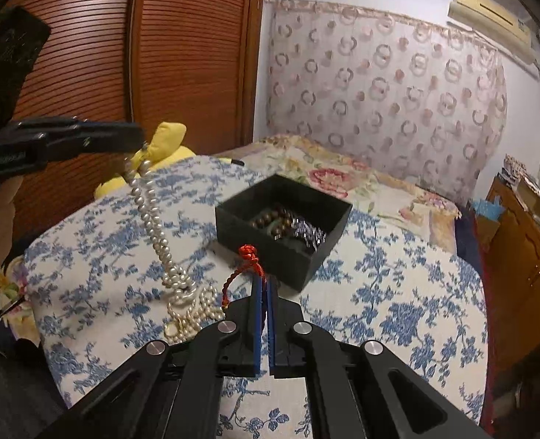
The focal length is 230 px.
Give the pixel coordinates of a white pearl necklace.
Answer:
(155,220)

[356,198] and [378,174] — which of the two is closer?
[356,198]

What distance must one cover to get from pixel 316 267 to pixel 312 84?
82.22 inches

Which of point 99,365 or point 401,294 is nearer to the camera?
point 99,365

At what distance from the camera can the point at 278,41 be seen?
1.731 meters

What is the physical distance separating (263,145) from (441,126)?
1530 mm

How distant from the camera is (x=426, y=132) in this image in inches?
59.14

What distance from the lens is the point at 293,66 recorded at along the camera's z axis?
1821mm

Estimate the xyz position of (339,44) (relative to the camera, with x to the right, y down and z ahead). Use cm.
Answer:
(62.8, -155.5, 150.2)

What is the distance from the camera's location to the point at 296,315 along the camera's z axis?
0.089 metres

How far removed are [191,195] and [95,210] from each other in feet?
0.634

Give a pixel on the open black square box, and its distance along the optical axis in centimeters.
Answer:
(339, 207), 29.9 centimeters

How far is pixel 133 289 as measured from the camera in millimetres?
217

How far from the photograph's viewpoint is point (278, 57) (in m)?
1.831

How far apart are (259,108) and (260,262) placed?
2.269m

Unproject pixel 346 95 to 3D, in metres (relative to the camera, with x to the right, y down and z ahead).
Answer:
(0.691, -1.116, 1.734)

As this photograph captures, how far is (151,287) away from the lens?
0.733 ft

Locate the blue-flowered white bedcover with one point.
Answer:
(394, 291)

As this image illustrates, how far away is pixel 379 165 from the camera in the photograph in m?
1.893

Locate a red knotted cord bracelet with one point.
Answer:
[249,263]

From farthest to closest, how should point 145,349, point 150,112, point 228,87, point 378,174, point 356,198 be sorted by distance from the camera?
point 378,174, point 228,87, point 356,198, point 150,112, point 145,349
